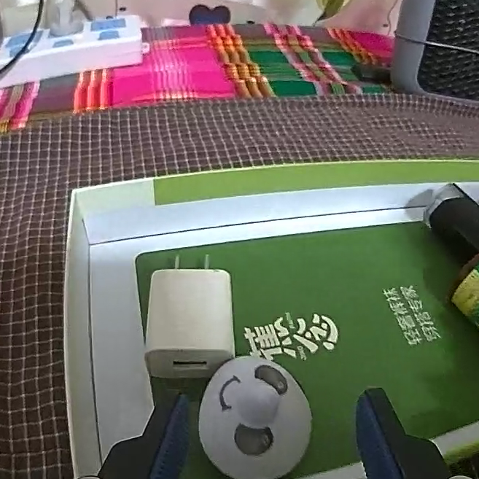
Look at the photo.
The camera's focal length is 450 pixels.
In terms of the image's left and right, which way does the white power strip at (103,44) go to reach the grey-blue panda-faced egg-shaped toy at (253,413)?
1: left
2: right
2
Is the width of the grey-blue panda-faced egg-shaped toy at (253,413) under 60 mm?
1: No
2: Yes
2
If the robot picked up the white power strip at (103,44) and carried it over to the grey-blue panda-faced egg-shaped toy at (253,413), would it move up or down in the image?
1: up
2: down
2
When the white power strip at (103,44) is moved over to the grey-blue panda-faced egg-shaped toy at (253,413), does it end up farther from the camera or closer to it?
1: farther
2: closer
2
